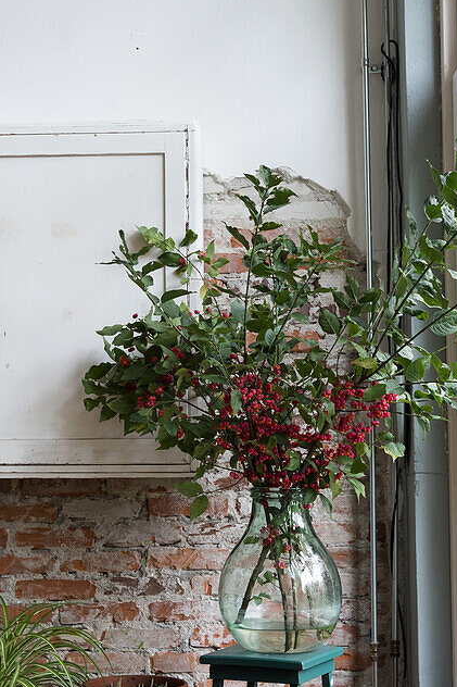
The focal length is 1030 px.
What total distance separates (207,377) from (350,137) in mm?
1064

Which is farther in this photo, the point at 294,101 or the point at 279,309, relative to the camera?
the point at 294,101

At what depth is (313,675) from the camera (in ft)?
8.27

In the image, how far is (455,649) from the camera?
283 centimetres

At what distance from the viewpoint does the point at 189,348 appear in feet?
8.67

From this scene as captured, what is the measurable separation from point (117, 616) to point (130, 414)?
734mm

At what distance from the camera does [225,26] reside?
3262 millimetres

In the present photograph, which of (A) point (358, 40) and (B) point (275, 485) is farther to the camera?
(A) point (358, 40)

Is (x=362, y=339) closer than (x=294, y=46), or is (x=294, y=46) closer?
(x=362, y=339)

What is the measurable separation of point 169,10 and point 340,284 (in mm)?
998

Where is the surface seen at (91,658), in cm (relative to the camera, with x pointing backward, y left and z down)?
(-298, 40, 93)

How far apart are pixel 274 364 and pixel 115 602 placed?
3.20 ft

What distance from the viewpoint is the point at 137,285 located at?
278 centimetres

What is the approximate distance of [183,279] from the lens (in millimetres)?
2799

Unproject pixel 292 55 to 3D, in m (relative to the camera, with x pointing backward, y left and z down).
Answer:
(-3.26, -0.19, -0.88)

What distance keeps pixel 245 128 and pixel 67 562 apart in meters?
1.43

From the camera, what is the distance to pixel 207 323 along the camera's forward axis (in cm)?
263

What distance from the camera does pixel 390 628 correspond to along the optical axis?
3.04 meters

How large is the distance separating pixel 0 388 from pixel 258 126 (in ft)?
3.73

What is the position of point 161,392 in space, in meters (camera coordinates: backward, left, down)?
(-2.63, 0.17, 0.13)

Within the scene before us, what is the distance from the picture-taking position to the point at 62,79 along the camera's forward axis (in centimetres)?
323
